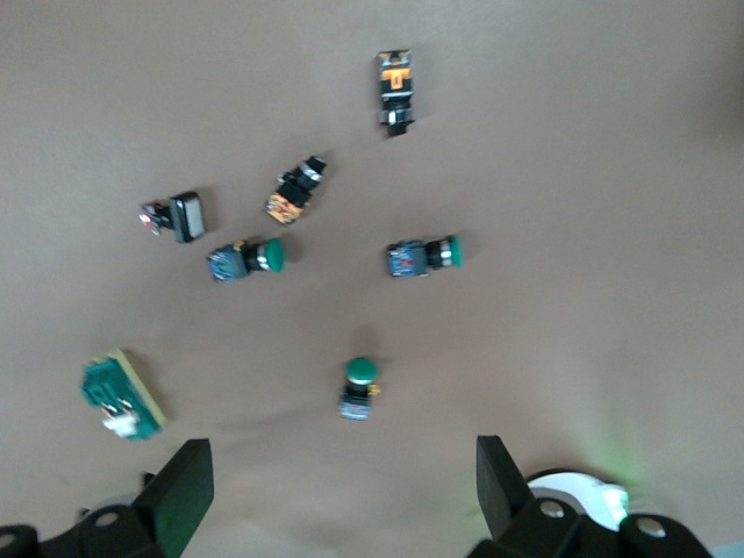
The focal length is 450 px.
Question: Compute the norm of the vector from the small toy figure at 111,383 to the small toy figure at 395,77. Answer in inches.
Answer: 19.0 inches

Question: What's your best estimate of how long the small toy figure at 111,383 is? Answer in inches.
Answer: 4.9 inches

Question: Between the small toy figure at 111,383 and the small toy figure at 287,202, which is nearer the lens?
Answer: the small toy figure at 287,202

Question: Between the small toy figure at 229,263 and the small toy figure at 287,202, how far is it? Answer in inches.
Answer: 3.8 inches

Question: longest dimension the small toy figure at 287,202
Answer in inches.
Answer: 3.0 inches

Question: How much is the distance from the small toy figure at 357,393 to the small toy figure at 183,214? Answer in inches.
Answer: 11.6 inches

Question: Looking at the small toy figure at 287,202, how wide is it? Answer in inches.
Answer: 1.4 inches

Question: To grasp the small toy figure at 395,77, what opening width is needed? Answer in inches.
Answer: 1.1 inches

